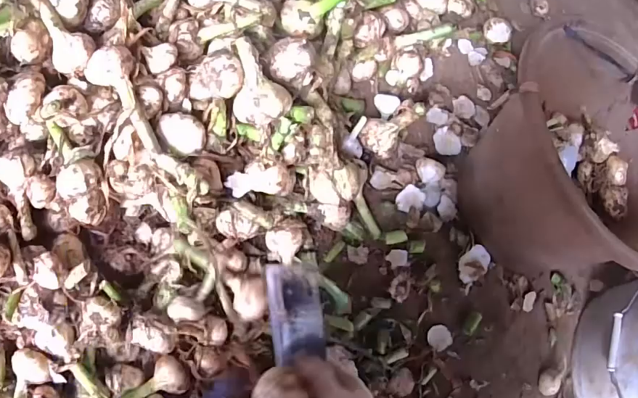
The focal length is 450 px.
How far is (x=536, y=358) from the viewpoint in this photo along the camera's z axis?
594 millimetres

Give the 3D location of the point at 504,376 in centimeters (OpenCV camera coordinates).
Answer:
(28.5, 24.1, 58.0)

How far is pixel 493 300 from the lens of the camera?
24.06 inches

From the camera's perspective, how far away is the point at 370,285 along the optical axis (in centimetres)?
59.6

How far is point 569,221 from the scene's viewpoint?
0.373m

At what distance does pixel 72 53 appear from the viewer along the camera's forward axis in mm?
392

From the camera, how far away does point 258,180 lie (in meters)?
0.511

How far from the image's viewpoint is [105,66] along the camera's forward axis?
1.307ft

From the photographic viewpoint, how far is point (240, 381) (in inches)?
13.95

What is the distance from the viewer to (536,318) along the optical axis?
0.616 m

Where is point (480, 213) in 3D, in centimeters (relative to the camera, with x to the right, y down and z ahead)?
(22.4, 1.3, 59.1)

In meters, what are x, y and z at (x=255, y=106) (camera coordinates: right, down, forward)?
(-0.064, -0.099, 0.467)
